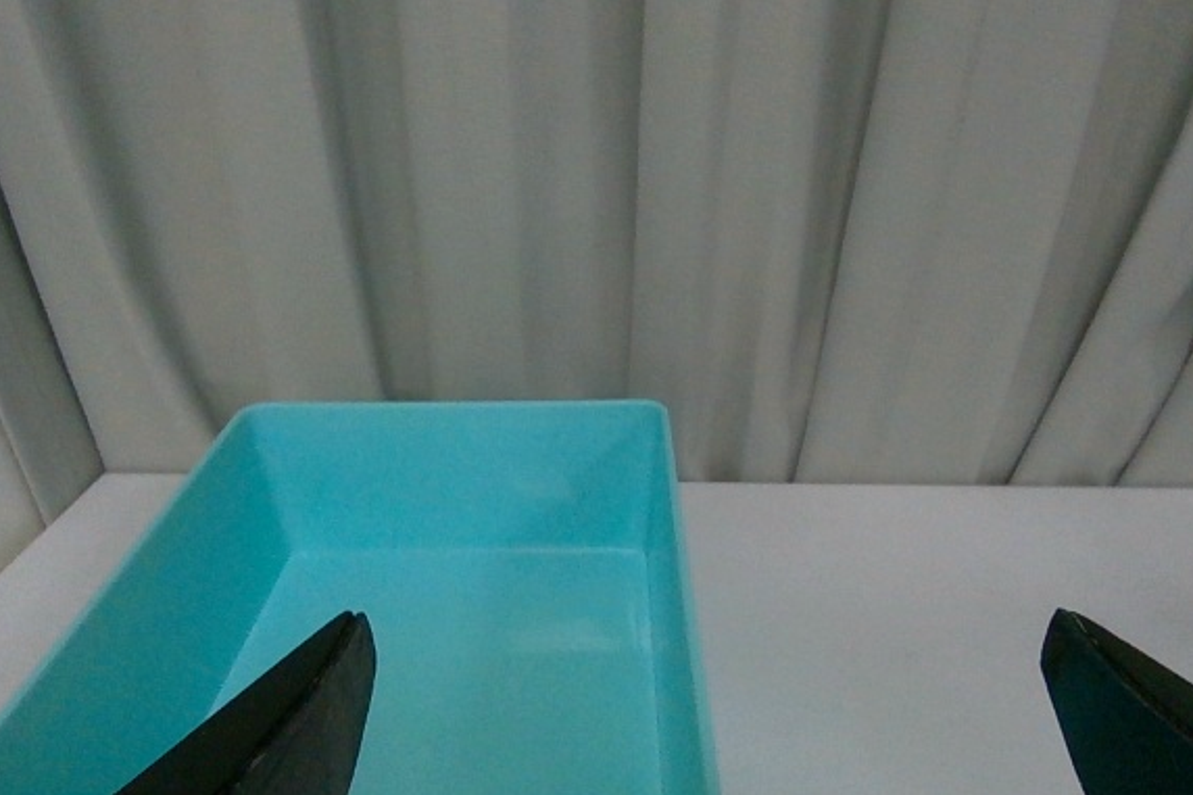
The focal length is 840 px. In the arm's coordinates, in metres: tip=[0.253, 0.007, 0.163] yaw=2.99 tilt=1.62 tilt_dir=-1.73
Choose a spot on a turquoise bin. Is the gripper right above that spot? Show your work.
Turquoise bin: pixel (674, 560)
Where the gripper would land: below the image
Gap right in the image ~ 0.020 m
Gap up in the image ~ 0.223 m
Image right, in the arm's axes = (cos(yaw), sin(yaw)) = (cos(2.99), sin(2.99)) = (-0.989, 0.151)
Image up, in the arm's axes = (-sin(yaw), cos(yaw)) = (-0.151, -0.989)
Move = gap right * image right + gap up * image up = 0.020 * (-0.989, 0.151) + 0.223 * (-0.151, -0.989) = (-0.053, -0.218) m
Goal = tip + move = (0.253, 0.007) + (-0.053, -0.218) = (0.200, -0.211) m
Distance to move = sqrt((-0.053)**2 + (-0.218)**2) = 0.224 m
Lined up (within 0.02 m)? 0.224 >= 0.02, so no
